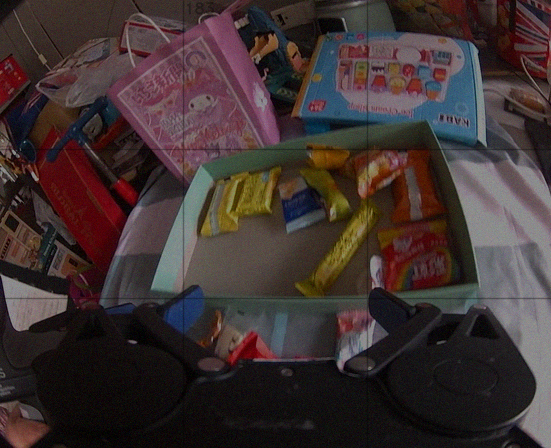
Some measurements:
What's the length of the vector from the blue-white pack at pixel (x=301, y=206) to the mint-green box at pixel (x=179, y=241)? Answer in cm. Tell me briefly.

Somewhere around 19.3 centimeters.

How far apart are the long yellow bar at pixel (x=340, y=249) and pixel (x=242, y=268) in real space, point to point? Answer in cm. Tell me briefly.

Roughly 13.7 centimeters in a straight line.

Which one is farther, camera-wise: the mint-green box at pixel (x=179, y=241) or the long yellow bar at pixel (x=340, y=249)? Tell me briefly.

The mint-green box is more distant.

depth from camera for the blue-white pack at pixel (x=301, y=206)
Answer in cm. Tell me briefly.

33.9 centimeters, roughly.

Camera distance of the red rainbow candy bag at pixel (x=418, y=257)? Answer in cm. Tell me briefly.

I'd estimate 23.6 centimeters.

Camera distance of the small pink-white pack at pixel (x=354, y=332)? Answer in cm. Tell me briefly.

Estimated at 23.2 centimeters.

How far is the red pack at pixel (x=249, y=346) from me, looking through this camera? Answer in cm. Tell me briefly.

It's roughly 25.4 centimeters from the lens.

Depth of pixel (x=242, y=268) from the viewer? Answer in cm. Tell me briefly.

Its depth is about 33.8 centimeters.

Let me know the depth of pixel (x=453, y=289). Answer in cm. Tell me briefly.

17.4 centimeters, roughly.

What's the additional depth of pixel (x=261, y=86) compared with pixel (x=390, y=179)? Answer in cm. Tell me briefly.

Pixel (x=261, y=86) sits 17.4 centimeters further back.

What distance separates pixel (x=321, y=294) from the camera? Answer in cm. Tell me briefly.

About 26.2 centimeters.

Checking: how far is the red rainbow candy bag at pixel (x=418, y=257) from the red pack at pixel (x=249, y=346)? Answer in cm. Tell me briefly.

Close to 20.1 centimeters.

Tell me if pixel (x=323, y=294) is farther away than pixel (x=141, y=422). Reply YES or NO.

YES

